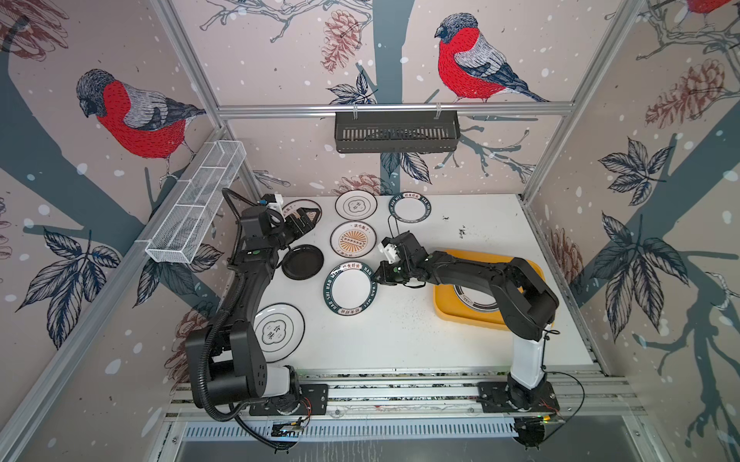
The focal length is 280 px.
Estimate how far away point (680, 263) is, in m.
0.612
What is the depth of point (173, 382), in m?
0.760
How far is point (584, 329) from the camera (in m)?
0.916
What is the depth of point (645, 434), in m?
0.704
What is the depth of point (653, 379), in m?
0.679
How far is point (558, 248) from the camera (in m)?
1.055
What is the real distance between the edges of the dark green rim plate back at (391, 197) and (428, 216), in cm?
17.7
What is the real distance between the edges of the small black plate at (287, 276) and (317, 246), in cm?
14.7
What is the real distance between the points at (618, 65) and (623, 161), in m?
0.292
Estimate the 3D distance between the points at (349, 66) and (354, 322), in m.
0.799
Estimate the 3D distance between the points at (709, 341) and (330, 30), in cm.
115.1
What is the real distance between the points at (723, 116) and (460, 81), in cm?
59.5
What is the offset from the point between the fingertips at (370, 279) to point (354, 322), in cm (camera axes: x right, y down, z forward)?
-5.1, 13.0, -2.5
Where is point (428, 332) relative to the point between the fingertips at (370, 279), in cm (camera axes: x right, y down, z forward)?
17.9, 15.4, -4.2
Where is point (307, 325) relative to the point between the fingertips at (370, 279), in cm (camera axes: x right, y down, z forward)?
-19.8, 13.7, -2.5
